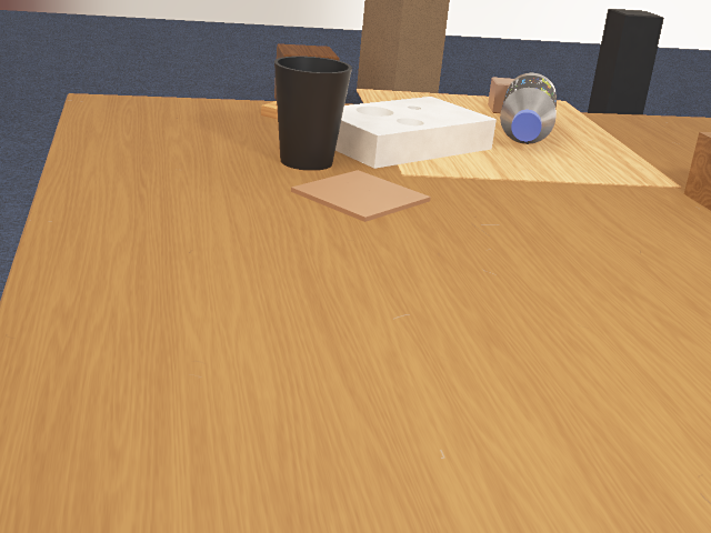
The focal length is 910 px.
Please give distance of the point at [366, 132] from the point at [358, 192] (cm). 9.7
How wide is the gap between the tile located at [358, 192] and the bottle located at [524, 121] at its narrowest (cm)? 18.8
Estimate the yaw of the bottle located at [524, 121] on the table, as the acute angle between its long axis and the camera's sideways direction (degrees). 78
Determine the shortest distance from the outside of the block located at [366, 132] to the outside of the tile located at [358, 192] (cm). 2.4
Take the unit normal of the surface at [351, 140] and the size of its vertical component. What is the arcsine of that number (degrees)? 0
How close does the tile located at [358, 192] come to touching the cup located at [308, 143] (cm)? 2.6
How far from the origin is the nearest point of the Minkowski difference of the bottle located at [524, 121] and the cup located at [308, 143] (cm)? 19.2
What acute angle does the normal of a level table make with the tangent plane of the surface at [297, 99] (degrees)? 7
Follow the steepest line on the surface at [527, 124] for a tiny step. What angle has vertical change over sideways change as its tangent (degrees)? 90
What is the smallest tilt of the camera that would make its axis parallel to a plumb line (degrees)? 66
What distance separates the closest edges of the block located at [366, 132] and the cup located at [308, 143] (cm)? 1.8
